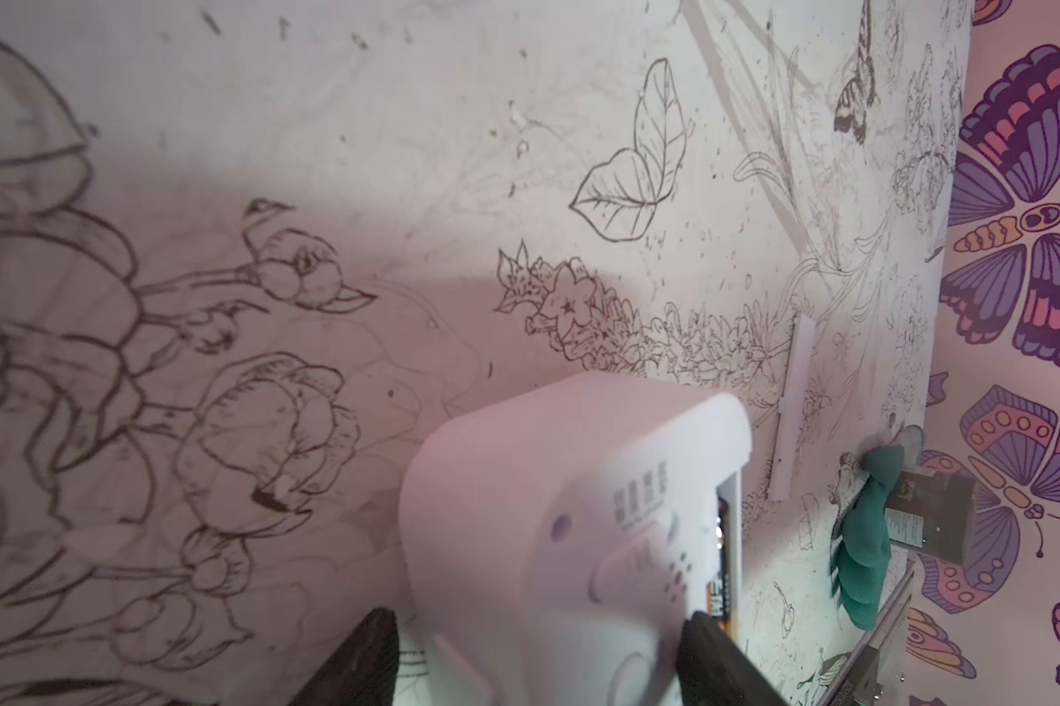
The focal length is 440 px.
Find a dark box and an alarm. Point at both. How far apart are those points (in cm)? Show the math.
Dark box: at (933, 511), depth ≈ 35.7 cm
Alarm: at (544, 511), depth ≈ 6.6 cm
Difference in the image plane ≈ 32.8 cm
Depth difference = 35.7 - 6.6 = 29.1 cm
Distance = √(difference in the image plane² + depth difference²) = √(32.8² + 29.1²) = 43.8 cm
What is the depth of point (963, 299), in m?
0.52
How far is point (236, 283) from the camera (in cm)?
7.6
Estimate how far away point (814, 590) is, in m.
0.31
